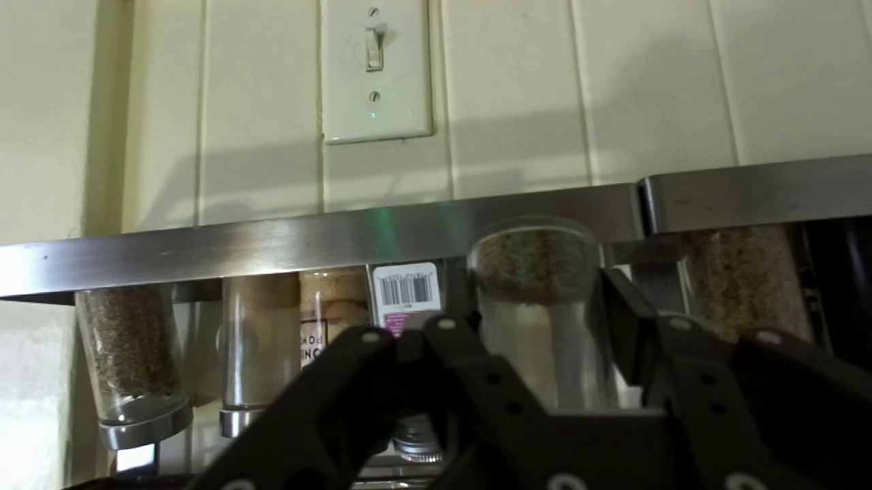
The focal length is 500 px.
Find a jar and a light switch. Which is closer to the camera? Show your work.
Jar: at (125, 314), depth ≈ 25.5 cm
Light switch: at (373, 31), depth ≈ 31.8 cm
Compare the depths: 25.5 < 31.8
Closer: jar
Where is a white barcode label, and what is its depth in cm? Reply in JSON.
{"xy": [404, 283], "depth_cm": 23.1}
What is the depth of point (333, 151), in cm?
31.8
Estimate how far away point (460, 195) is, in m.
0.302
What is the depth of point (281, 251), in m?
0.219
